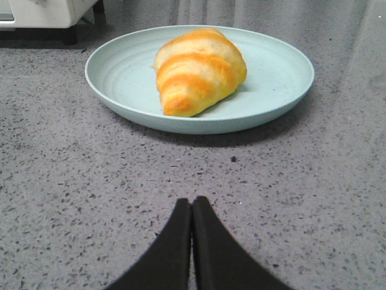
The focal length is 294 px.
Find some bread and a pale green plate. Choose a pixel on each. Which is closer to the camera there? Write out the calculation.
Bread: pixel (196, 68), depth ≈ 23.3 cm
Pale green plate: pixel (277, 73), depth ≈ 29.7 cm
Depths: 23.3 < 29.7
Closer to the camera: bread
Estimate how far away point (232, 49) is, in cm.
24.9
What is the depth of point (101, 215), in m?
0.165
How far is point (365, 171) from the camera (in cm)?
19.7
